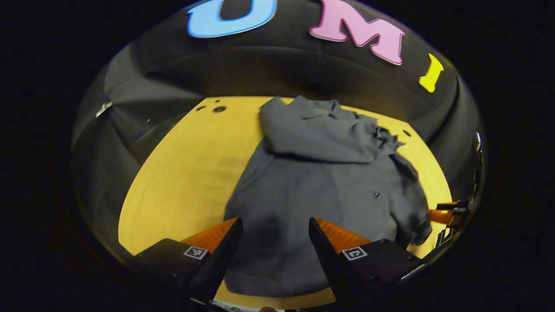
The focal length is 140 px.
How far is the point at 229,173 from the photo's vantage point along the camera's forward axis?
0.27 metres

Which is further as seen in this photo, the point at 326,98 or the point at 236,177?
the point at 326,98

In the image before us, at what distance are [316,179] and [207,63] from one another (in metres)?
0.54

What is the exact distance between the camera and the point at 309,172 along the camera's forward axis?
0.27 m

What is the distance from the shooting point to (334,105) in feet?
1.51

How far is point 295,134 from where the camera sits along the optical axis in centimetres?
32.4

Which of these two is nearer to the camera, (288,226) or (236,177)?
(288,226)

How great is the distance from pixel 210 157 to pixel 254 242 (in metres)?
0.23

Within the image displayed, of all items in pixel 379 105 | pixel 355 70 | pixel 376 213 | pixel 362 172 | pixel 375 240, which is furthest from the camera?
pixel 379 105

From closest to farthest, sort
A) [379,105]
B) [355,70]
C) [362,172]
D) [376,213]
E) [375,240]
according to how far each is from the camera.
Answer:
1. [375,240]
2. [376,213]
3. [362,172]
4. [355,70]
5. [379,105]

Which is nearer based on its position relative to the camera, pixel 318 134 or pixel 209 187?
pixel 209 187

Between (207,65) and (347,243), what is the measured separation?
23.70 inches

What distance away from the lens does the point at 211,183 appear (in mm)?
254

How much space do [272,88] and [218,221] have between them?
512 mm

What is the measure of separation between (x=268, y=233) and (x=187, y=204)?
166mm

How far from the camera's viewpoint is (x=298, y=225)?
201 millimetres

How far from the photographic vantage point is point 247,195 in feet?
0.78

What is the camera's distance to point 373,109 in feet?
1.59

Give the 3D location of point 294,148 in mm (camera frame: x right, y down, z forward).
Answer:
(38, -27, 298)

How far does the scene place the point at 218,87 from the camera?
45.3cm

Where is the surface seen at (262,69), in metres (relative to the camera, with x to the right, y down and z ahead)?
(-0.051, -0.349, 0.381)

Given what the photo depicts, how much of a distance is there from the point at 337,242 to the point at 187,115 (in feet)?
2.04

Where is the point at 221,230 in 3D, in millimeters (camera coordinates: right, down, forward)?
(-50, 72, 102)
